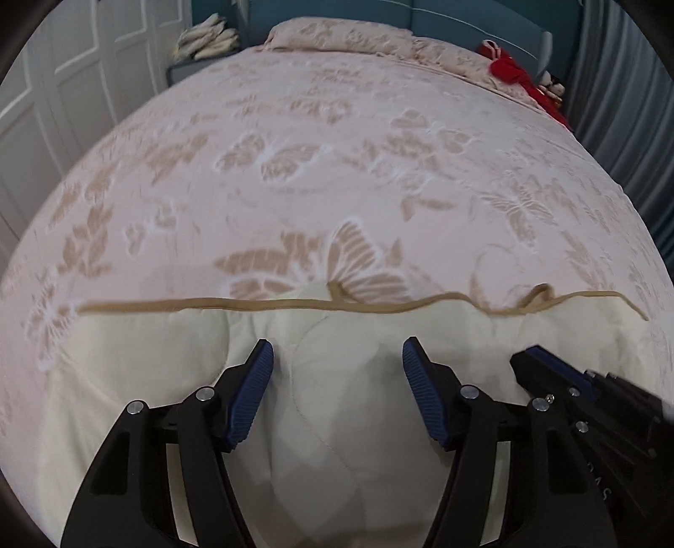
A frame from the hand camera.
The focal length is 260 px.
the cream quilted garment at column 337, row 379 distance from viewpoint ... 12.0 cm
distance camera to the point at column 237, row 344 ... 13.3 cm
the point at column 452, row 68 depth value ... 80.1 cm
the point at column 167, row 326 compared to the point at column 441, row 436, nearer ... the point at column 441, row 436
